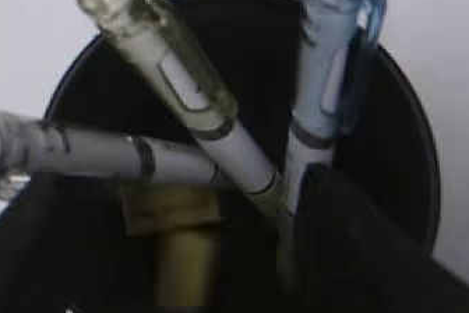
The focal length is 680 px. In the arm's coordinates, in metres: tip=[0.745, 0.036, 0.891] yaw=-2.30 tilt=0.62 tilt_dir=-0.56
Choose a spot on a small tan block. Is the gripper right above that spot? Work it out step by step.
Small tan block: pixel (180, 238)
Going straight down, the gripper lands at: (210, 217)
Error right in the image ≈ -0.007 m
Error up in the image ≈ -0.005 m
Image right, in the arm's axes = (cos(yaw), sin(yaw)) = (cos(-2.30), sin(-2.30)) = (-0.666, -0.746)
Image up, in the arm's axes = (-sin(yaw), cos(yaw)) = (0.746, -0.666)
Move = error right × image right + error up × image up = -0.007 × (-0.666, -0.746) + (-0.005) × (0.746, -0.666) = (0.001, 0.009) m
Goal = tip + move = (0.745, 0.036) + (0.001, 0.009) = (0.746, 0.045) m
Distance to move = √(0.001² + 0.009²) = 0.009 m
Lined up (within 0.02 m)? 0.009 < 0.02, so yes
